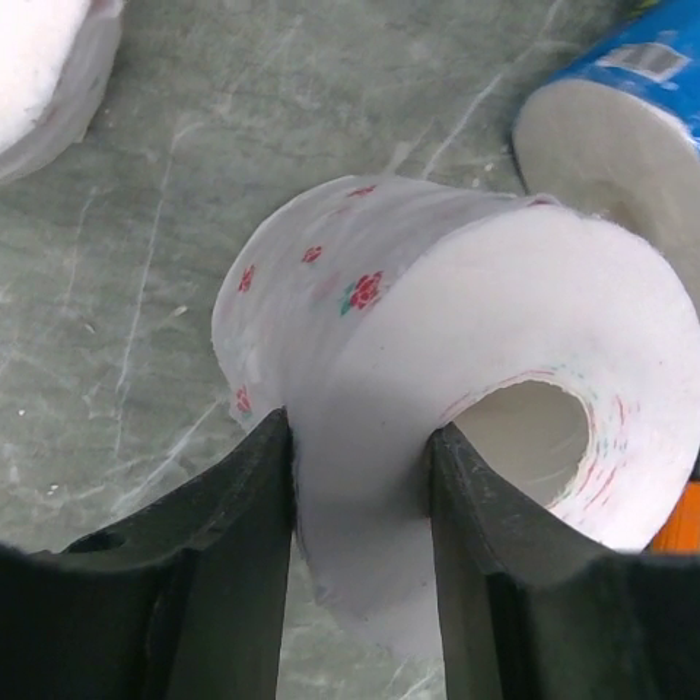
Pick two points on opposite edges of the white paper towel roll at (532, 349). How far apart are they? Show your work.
Real size ≈ 9.4 cm
Opposite edges: (296, 458), (680, 282)
Size in the image = √((680 - 296)² + (458 - 282)²) = 422 px
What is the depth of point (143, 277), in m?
0.222
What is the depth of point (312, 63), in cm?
22.6
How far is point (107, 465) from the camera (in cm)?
23.4
